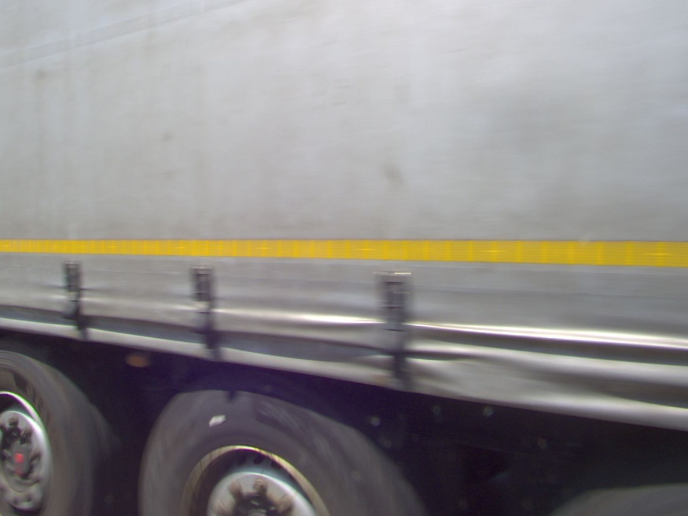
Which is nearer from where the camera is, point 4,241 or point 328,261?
point 328,261

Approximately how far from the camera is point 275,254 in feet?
5.30

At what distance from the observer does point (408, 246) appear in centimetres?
149

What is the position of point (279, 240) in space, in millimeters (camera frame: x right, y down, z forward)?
(-189, -50, 1615)

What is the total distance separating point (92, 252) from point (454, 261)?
1268 millimetres

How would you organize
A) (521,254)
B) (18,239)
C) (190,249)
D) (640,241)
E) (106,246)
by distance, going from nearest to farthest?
(640,241), (521,254), (190,249), (106,246), (18,239)

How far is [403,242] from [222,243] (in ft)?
1.92

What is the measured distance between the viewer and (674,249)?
4.30ft

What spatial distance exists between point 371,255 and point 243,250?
517 millimetres

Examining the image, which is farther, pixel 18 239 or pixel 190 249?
pixel 18 239

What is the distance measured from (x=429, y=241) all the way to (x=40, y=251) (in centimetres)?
153

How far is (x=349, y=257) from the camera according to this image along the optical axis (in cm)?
142

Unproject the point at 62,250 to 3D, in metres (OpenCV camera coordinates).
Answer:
(-1.06, -0.03, 2.03)

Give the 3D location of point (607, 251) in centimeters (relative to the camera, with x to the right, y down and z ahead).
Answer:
(59, -2, 137)

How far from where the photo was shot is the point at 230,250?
5.55 ft

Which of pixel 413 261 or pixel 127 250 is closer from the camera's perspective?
pixel 413 261

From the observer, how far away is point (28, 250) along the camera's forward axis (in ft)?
6.83

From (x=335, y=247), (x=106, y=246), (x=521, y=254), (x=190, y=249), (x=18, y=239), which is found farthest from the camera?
(x=18, y=239)

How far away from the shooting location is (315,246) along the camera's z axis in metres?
1.63

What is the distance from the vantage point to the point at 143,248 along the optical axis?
5.90 ft

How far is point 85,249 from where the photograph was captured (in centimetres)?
197

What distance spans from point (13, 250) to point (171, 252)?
2.74 ft

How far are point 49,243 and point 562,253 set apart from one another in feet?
5.79
